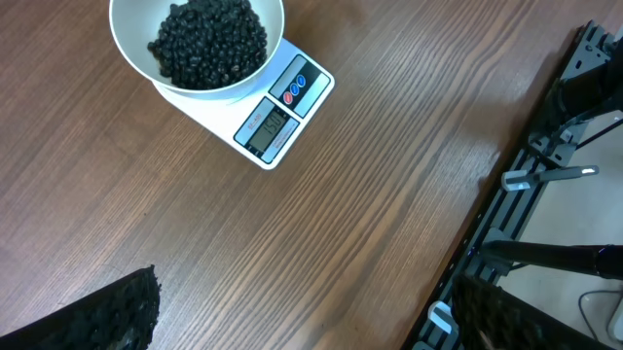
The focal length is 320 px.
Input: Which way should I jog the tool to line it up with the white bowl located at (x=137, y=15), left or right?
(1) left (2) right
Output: 1
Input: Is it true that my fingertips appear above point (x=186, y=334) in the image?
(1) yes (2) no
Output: 1
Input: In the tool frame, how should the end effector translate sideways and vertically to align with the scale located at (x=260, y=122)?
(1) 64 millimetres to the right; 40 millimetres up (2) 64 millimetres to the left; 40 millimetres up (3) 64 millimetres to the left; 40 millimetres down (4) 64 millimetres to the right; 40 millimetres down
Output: 3
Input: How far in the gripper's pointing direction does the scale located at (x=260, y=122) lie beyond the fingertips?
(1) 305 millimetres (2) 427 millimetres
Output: 1
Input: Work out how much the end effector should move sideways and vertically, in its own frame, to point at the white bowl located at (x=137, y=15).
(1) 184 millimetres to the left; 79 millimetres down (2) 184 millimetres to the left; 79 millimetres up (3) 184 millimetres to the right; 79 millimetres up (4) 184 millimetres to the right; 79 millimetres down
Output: 2
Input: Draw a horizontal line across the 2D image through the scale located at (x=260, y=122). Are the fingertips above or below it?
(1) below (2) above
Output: 1
